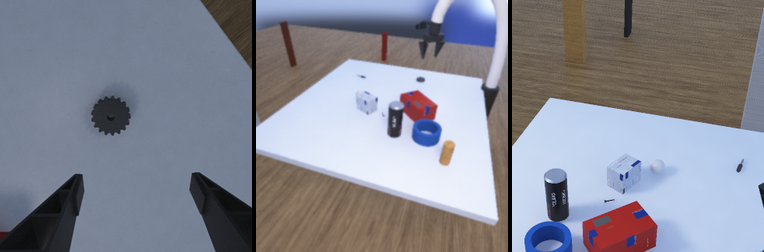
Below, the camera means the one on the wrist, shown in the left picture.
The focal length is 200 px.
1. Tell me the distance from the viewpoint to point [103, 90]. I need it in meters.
0.253 meters
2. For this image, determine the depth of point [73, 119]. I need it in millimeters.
265 millimeters
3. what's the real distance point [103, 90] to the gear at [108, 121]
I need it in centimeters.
4.0 centimeters
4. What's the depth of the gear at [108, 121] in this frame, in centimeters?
25.3 centimeters
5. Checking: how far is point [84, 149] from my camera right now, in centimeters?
28.0 centimeters
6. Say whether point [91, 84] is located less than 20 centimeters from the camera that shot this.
No
